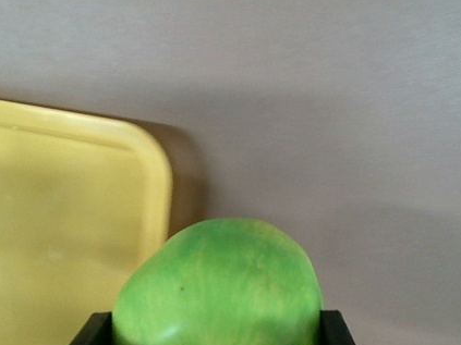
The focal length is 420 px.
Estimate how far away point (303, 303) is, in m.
0.133
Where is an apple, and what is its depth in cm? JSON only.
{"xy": [216, 317], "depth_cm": 12.2}
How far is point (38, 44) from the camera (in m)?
0.294
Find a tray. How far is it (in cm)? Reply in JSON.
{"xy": [29, 208], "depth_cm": 31.8}
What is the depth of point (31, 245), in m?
0.325
